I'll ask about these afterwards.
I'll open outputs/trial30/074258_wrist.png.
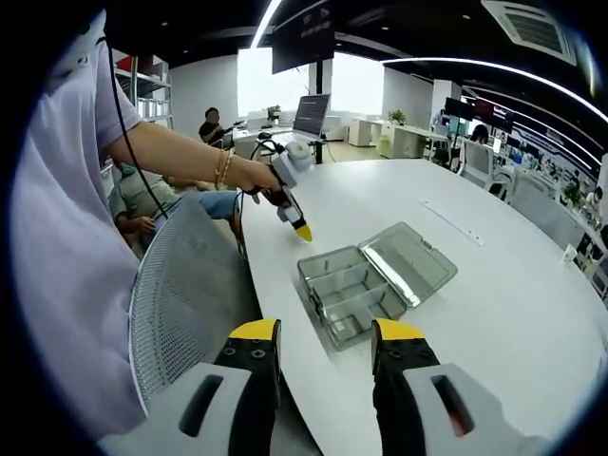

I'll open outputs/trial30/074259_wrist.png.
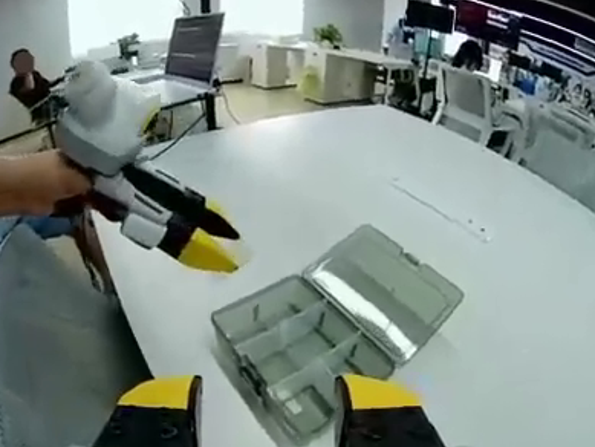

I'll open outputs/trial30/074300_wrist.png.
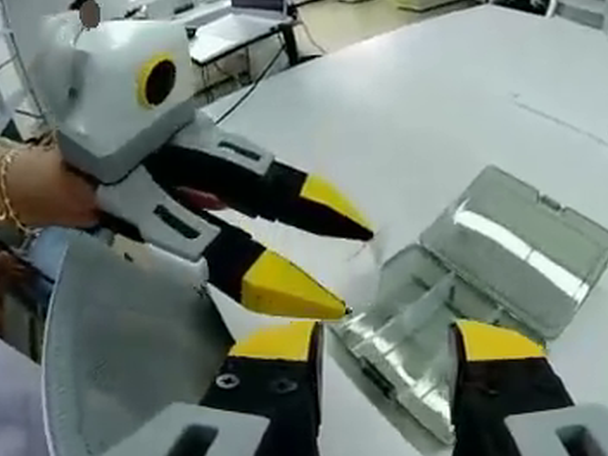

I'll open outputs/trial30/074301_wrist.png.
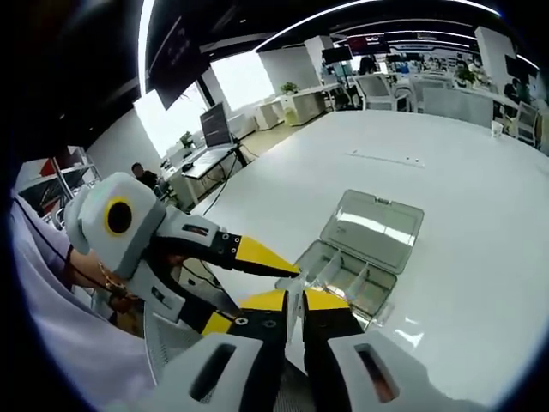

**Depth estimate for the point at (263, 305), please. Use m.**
Seen from the camera, the point at (263, 305) lies at a depth of 0.08 meters.

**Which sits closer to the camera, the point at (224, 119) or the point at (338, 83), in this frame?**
In the depth comparison of the point at (224, 119) and the point at (338, 83), the closer one is the point at (224, 119).

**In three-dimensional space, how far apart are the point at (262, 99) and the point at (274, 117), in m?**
The straight-line distance between the point at (262, 99) and the point at (274, 117) is 0.83 meters.

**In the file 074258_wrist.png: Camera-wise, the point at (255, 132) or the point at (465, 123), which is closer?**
Depth-wise, of the point at (255, 132) and the point at (465, 123), the nearer is the point at (255, 132).

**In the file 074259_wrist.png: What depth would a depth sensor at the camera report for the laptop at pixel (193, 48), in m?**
The laptop at pixel (193, 48) sits 0.90 meters from the camera.

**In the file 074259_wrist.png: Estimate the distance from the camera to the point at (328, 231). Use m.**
The point at (328, 231) sits 0.53 meters from the camera.

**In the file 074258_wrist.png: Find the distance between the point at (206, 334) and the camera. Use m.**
The depth of the point at (206, 334) is 0.21 meters.

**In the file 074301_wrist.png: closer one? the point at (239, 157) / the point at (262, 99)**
Between the point at (239, 157) and the point at (262, 99), the one closer to the camera is the point at (239, 157).

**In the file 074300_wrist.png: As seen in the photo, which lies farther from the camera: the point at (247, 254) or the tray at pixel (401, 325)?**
Of the point at (247, 254) and the tray at pixel (401, 325), the one sitting further away is the tray at pixel (401, 325).

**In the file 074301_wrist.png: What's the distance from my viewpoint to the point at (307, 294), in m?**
The distance between the camera and the point at (307, 294) comes out to 0.10 meters.

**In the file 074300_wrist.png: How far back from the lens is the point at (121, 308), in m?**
From the lens, the point at (121, 308) is about 0.31 meters away.

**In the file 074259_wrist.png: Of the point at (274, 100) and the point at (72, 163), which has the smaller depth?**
Of the point at (274, 100) and the point at (72, 163), the camera is closer to the point at (72, 163).

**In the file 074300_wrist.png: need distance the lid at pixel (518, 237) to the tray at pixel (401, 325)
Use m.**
Straight-line distance, the lid at pixel (518, 237) to the tray at pixel (401, 325): 0.14 meters.

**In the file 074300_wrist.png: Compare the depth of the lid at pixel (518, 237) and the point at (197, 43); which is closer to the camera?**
For the lid at pixel (518, 237) versus the point at (197, 43), closer to the camera is the lid at pixel (518, 237).

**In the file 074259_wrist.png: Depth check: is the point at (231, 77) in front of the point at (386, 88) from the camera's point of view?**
nope

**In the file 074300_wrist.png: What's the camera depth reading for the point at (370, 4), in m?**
The point at (370, 4) appears at a camera distance of 3.96 meters.

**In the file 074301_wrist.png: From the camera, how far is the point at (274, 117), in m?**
The depth of the point at (274, 117) is 4.51 meters.

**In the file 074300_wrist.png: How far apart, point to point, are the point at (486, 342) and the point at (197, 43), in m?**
A straight line from the point at (486, 342) to the point at (197, 43) would be 1.00 meters long.

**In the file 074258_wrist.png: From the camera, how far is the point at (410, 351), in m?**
The point at (410, 351) lies at roughly 0.07 meters from the camera.

